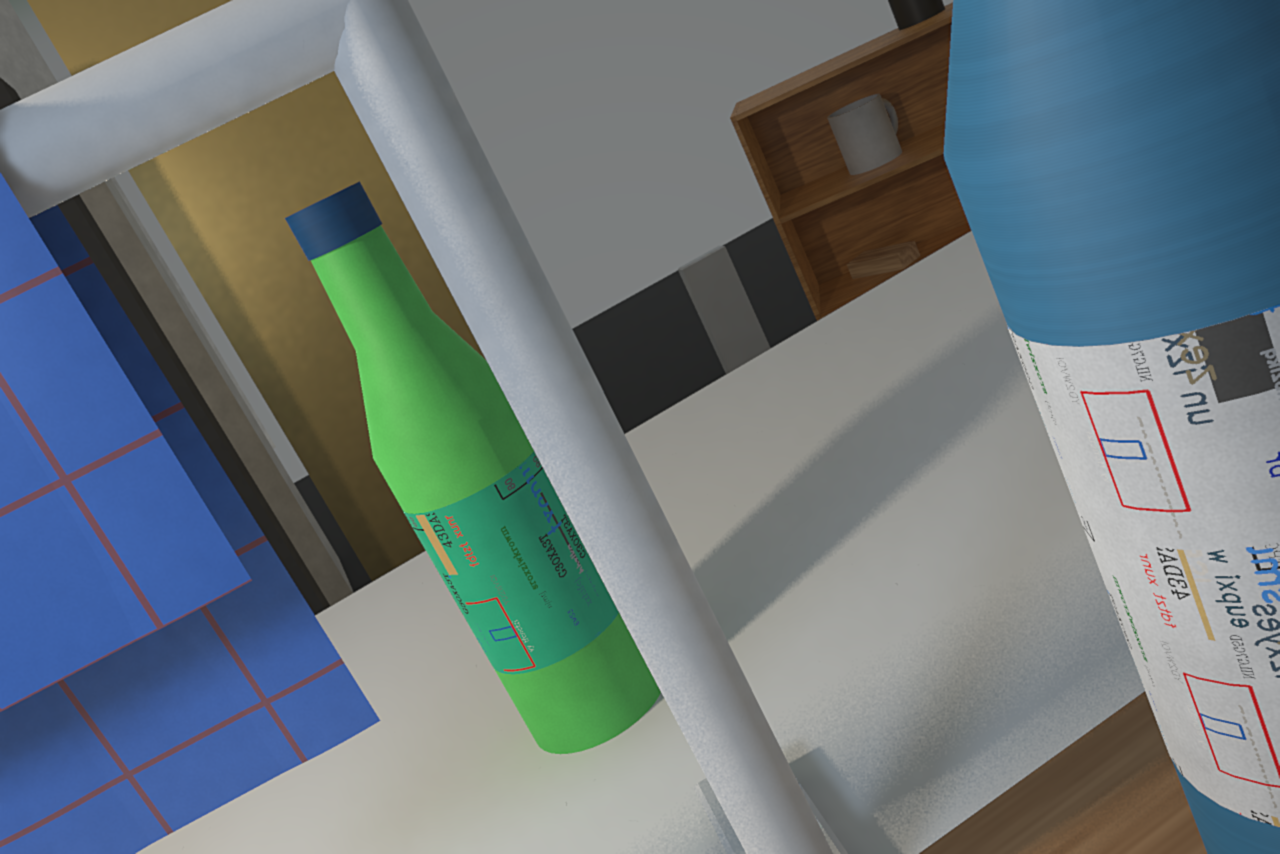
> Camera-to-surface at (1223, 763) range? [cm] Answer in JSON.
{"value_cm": 23.9}
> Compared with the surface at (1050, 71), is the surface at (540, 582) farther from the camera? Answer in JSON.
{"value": true}
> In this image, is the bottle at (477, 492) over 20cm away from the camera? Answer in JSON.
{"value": true}
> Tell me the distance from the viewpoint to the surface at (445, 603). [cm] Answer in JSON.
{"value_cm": 67.7}
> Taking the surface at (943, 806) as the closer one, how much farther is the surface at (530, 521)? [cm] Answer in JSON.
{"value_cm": 9.3}
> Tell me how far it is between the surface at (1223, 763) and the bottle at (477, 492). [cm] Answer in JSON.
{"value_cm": 26.5}
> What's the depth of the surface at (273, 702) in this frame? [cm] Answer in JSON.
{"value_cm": 28.6}
